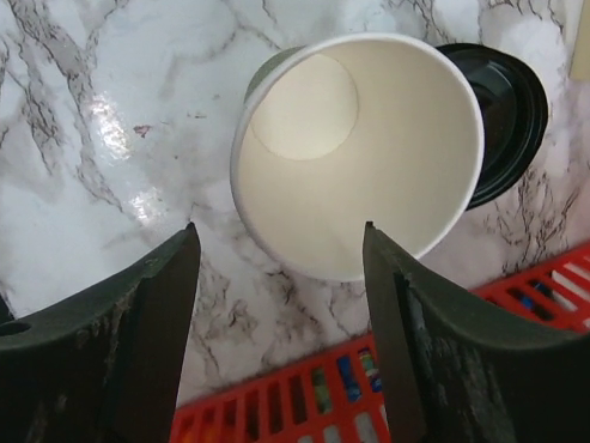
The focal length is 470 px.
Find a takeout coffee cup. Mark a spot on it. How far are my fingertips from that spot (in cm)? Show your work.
Where the fingertips would meet: at (279, 242), depth ≈ 14.9 cm
Takeout coffee cup: at (356, 153), depth ≈ 25.4 cm
Forward = object depth − fingertip depth = 25.4 − 14.9 = 10.5 cm
Right of the fingertips ≈ 3.7 cm
Down from the fingertips ≈ -3.4 cm
Distance = √(forward² + right² + down²) = √(10.5² + 3.7² + (-3.4)²) = 11.6 cm
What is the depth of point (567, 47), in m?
0.277
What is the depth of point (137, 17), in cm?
23.1
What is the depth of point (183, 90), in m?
0.247
